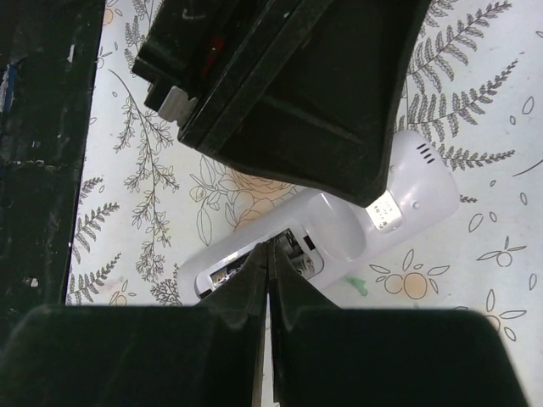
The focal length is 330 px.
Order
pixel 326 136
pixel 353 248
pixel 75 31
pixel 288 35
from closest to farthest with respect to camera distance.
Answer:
pixel 288 35, pixel 326 136, pixel 353 248, pixel 75 31

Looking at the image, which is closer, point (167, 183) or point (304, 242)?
point (304, 242)

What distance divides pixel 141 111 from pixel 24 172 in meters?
0.093

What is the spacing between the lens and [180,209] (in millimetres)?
188

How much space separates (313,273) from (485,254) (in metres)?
0.082

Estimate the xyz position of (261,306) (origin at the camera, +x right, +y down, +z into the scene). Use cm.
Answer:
(-0.2, 2.5, 8.2)

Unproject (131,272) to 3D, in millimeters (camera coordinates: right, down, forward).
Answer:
(-81, 38, 192)

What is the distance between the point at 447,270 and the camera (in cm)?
15.8

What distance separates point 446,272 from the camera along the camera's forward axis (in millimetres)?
158

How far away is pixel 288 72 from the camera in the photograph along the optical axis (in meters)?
0.086

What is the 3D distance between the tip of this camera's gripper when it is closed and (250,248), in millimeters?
13

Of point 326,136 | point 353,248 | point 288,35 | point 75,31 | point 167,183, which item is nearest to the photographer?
point 288,35

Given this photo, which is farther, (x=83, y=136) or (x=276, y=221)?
(x=83, y=136)

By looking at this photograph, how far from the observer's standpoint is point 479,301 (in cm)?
15.4

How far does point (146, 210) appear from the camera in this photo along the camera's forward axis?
192mm

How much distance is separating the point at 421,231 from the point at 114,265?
0.558 ft

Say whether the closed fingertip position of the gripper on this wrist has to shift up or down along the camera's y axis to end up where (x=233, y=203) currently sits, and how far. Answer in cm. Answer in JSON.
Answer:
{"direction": "up", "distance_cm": 2.1}

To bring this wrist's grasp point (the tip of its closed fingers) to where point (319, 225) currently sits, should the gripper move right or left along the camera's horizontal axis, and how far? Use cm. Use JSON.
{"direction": "right", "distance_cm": 2.3}

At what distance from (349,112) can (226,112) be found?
0.137 ft

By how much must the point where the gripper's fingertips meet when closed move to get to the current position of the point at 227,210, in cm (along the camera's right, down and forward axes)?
(-2.3, -1.7, 3.3)

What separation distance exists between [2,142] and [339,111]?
0.761 feet

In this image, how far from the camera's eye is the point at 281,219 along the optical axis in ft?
0.515

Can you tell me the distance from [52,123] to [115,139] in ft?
0.174

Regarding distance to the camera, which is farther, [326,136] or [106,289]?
[106,289]

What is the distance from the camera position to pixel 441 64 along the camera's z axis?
163 mm

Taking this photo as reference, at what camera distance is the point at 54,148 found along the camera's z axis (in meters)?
0.212

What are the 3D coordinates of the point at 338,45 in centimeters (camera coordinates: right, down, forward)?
(1.7, -4.2, 8.5)
